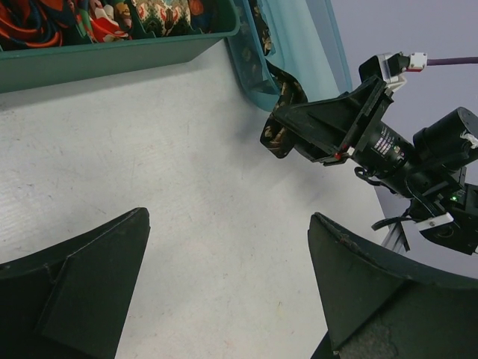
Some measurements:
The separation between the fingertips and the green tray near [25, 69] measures 185 millimeters.
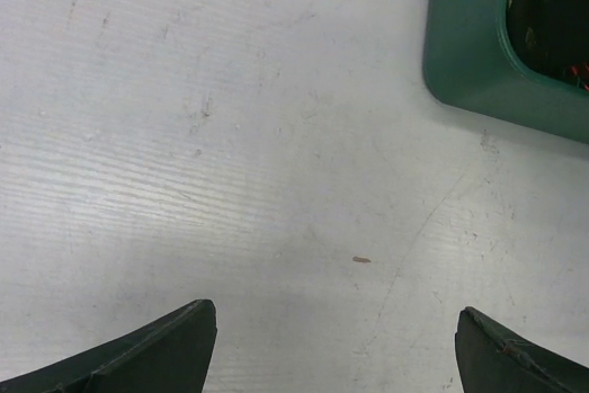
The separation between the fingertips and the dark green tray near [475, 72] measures 171 millimeters.
